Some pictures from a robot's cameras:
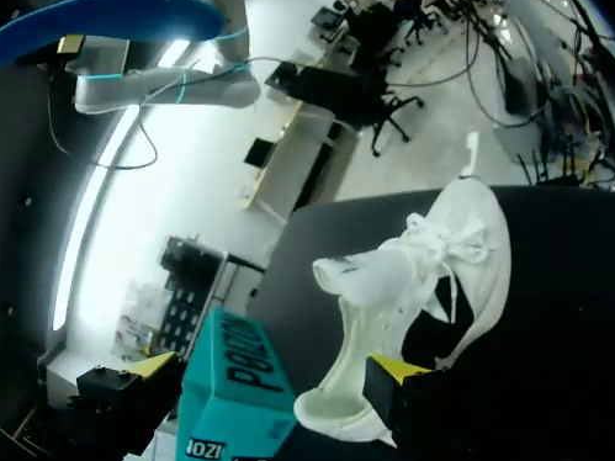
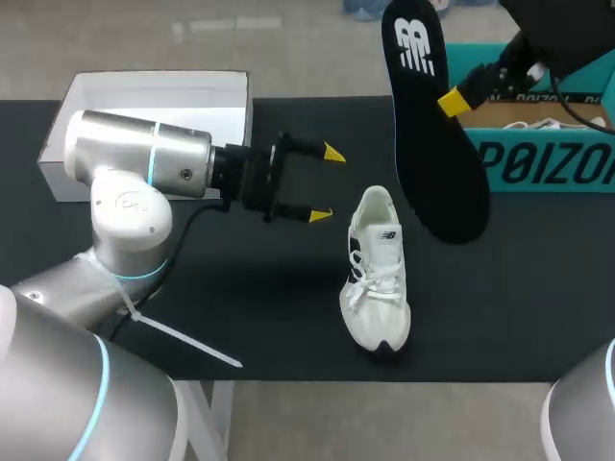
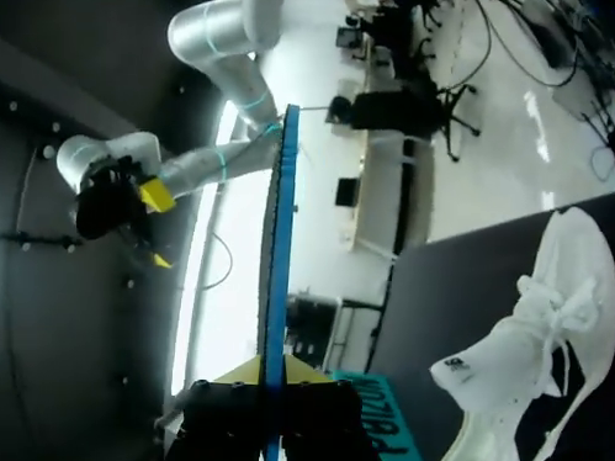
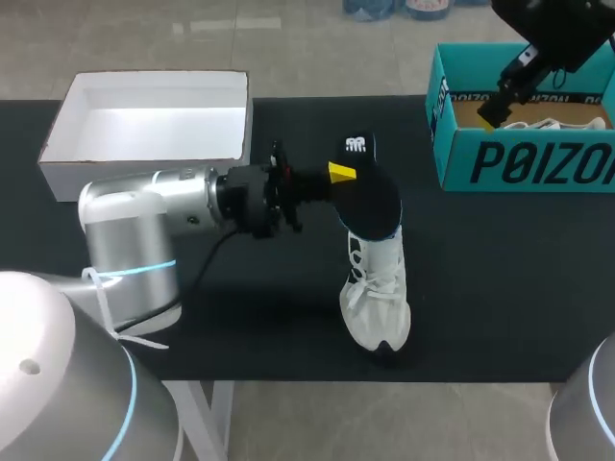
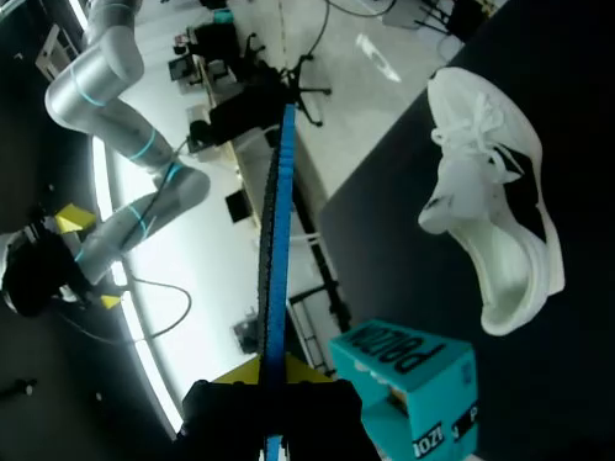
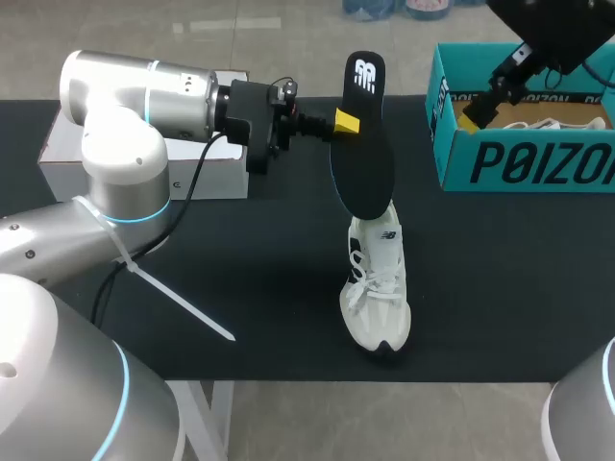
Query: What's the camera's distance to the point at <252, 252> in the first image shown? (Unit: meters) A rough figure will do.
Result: 3.1 meters.
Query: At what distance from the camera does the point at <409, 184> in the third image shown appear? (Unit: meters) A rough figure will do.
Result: 3.2 meters.
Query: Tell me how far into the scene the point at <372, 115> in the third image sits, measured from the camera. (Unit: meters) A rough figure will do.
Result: 1.7 meters.
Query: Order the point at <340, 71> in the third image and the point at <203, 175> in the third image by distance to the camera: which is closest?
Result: The point at <203, 175> in the third image.
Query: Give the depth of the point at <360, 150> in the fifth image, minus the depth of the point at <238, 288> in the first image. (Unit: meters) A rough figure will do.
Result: -1.2 meters.
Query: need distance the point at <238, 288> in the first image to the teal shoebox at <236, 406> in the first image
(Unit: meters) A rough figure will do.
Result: 2.9 meters.
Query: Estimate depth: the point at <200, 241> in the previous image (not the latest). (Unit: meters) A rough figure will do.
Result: 3.0 meters.
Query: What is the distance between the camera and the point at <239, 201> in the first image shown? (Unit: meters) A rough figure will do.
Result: 3.0 meters.
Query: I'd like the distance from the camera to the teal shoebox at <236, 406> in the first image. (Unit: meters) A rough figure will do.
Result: 0.3 meters.
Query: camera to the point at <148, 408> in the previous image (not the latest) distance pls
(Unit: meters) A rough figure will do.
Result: 2.2 meters.
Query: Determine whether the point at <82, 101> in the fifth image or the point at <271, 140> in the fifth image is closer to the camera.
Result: The point at <82, 101> in the fifth image.
